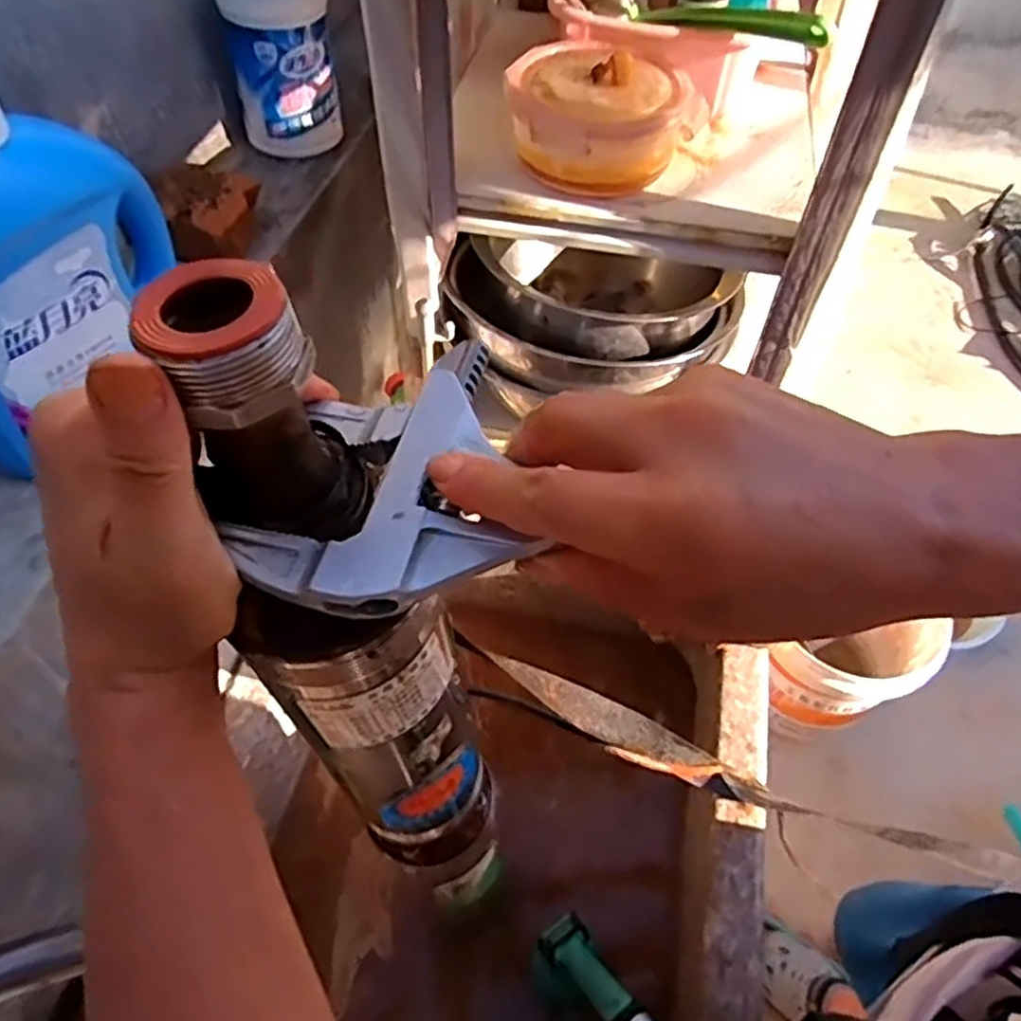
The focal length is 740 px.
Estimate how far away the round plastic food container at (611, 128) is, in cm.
58.1
